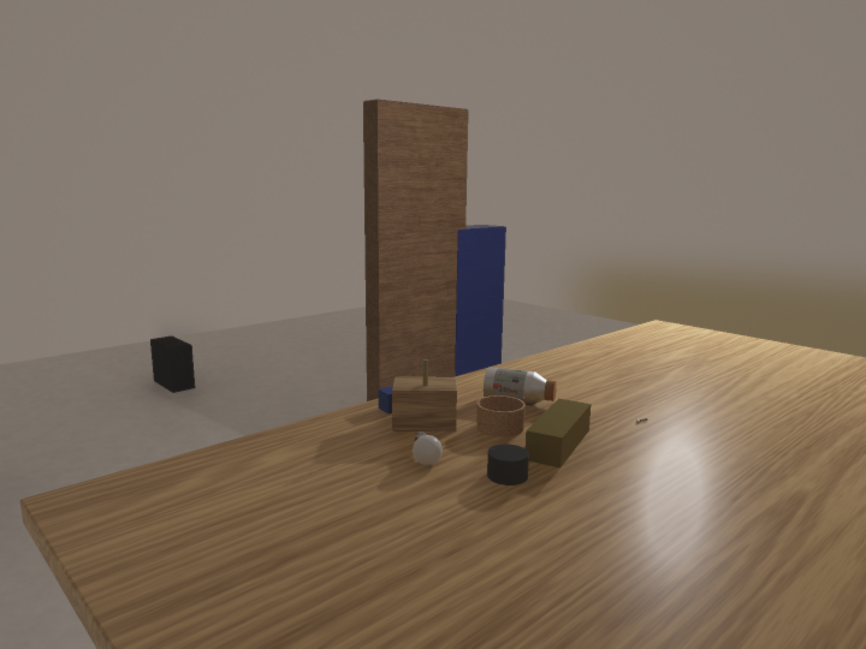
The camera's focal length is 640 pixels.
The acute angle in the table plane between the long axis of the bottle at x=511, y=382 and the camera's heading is 71 deg.
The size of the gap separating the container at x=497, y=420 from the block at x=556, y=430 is 3.2 cm.
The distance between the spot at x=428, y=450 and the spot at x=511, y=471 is 9.9 cm.
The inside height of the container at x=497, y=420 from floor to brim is 2.9 cm.
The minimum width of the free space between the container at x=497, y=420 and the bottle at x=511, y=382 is 4.9 cm.
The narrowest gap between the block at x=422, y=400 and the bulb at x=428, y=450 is 6.1 cm.
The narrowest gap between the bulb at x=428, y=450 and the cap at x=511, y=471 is 5.6 cm.
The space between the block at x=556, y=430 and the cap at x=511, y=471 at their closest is 2.7 cm.
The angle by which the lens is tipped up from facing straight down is 77 deg.
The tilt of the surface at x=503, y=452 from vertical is 90 deg.
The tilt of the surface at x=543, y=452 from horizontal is 90 deg.
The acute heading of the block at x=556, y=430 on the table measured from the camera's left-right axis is 62 deg.
